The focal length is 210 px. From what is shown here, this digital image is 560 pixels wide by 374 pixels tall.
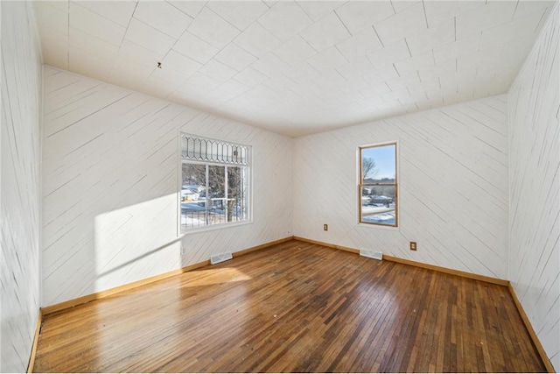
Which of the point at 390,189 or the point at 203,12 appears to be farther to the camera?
the point at 390,189

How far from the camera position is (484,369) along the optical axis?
158cm

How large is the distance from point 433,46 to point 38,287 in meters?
4.39

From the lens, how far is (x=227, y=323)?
2076 mm

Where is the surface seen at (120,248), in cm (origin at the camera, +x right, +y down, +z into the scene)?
(-204, 78, 272)

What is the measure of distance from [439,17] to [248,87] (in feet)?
6.44

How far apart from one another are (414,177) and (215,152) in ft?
11.6

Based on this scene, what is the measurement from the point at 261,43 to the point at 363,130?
2982 millimetres

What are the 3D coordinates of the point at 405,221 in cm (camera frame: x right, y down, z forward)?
(221, 60, 374)

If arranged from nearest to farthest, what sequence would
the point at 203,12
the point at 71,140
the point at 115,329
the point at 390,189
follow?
the point at 203,12 → the point at 115,329 → the point at 71,140 → the point at 390,189

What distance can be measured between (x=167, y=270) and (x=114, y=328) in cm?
113

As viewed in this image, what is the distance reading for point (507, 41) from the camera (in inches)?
74.0

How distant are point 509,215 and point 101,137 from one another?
5331 millimetres

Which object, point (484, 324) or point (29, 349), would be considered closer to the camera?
point (29, 349)

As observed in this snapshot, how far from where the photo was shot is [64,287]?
2.33 meters

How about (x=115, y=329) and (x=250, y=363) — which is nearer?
(x=250, y=363)

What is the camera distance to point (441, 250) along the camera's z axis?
11.1 ft

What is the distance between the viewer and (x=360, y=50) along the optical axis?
1993 mm

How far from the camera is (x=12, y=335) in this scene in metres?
1.17

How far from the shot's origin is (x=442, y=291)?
274 cm

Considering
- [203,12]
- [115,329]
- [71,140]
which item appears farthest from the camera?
[71,140]

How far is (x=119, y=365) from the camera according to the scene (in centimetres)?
160

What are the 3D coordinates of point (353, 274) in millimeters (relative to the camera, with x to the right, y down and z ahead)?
(1129, 1336, 3244)
